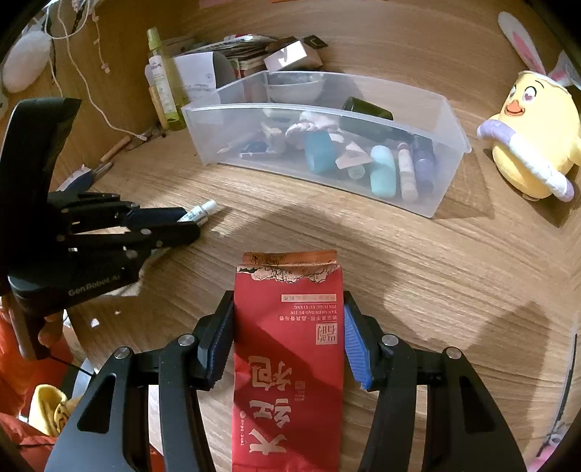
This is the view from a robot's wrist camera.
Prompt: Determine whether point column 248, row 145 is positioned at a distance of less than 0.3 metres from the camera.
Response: Yes.

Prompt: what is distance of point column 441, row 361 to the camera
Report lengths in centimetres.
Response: The camera is 6.3 centimetres from point column 441, row 361.

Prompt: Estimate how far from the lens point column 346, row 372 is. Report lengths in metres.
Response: The depth is 0.101 metres.

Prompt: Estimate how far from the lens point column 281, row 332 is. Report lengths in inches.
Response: Around 3.8 inches.

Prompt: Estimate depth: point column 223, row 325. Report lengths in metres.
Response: Roughly 0.086 metres from the viewpoint.

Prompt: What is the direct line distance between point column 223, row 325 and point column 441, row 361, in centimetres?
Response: About 9.0 centimetres.

